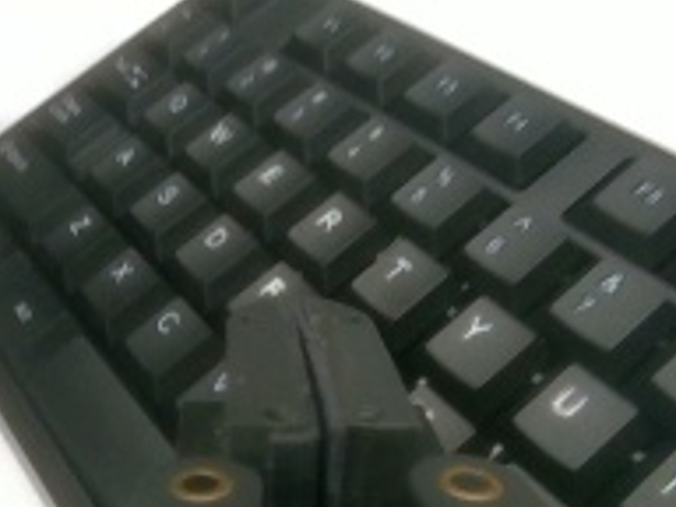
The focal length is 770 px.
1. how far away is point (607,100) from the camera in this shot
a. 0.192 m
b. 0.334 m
a
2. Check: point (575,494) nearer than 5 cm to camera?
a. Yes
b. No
b
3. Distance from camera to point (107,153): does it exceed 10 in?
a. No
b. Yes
a
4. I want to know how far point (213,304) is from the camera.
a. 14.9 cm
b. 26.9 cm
a
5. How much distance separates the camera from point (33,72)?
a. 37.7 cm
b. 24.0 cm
b
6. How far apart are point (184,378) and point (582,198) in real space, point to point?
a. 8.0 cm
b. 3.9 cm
a
